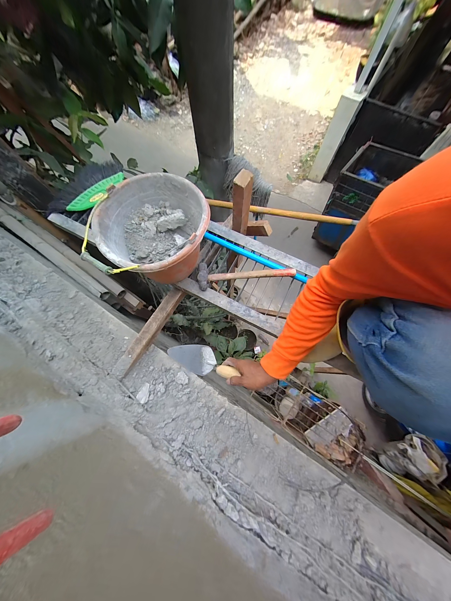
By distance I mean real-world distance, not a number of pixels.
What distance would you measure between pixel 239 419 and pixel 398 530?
1.592 feet

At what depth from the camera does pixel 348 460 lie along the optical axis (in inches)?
41.62

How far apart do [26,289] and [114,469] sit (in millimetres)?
712

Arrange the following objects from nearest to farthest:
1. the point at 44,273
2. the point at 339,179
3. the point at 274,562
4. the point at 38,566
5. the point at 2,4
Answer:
1. the point at 38,566
2. the point at 274,562
3. the point at 44,273
4. the point at 2,4
5. the point at 339,179

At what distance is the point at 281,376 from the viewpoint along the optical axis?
0.46 meters

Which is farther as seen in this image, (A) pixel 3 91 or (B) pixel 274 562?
(A) pixel 3 91

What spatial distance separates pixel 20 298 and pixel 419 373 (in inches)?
37.98

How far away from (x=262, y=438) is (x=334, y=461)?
2.695 ft

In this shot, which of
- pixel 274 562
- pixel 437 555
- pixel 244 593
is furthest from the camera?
pixel 437 555

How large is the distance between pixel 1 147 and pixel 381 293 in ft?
3.72

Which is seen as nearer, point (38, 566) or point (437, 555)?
point (38, 566)

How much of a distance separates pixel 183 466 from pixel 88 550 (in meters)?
0.28

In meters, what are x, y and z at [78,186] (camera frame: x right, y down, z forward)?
(-0.533, -0.413, 0.700)

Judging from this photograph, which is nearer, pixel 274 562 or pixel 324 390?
pixel 274 562

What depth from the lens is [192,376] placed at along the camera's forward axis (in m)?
0.63

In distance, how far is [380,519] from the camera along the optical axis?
20.25 inches

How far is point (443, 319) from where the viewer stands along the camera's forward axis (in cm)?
18.2

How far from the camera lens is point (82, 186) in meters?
0.70

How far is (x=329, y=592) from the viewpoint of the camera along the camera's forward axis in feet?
1.36

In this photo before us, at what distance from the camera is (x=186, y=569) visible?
27.1 cm

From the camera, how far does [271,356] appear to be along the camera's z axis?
0.46 metres

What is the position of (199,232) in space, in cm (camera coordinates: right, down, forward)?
(-6.0, -15.8, 45.1)

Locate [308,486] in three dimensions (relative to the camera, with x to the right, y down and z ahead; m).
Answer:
(0.224, 0.505, 0.527)
